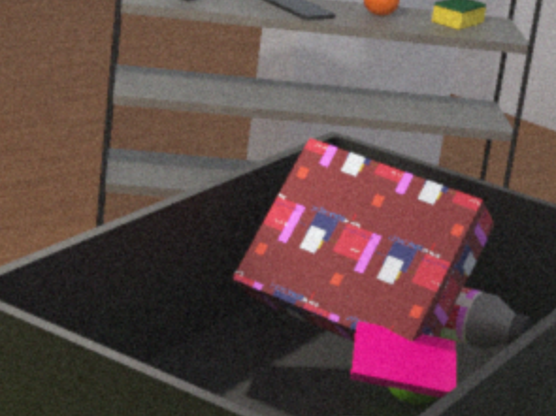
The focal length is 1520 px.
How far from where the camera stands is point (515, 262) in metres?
1.637

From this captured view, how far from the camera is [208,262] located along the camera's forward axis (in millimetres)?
1573

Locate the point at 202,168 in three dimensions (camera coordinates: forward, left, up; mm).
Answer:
(2919, 144, 76)

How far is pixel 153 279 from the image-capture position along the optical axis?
1.495 m

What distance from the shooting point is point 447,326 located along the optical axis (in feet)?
4.873

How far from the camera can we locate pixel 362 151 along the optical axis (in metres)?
1.709

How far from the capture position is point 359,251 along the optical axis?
147.9 cm

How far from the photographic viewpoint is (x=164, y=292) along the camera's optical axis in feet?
4.987

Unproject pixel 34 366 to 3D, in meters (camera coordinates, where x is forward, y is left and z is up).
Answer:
(1.228, 0.193, -0.125)

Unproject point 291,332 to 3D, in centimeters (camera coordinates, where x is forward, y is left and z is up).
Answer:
(162.8, -1.4, -13.2)

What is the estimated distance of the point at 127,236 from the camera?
1434 millimetres

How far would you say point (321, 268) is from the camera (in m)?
1.485
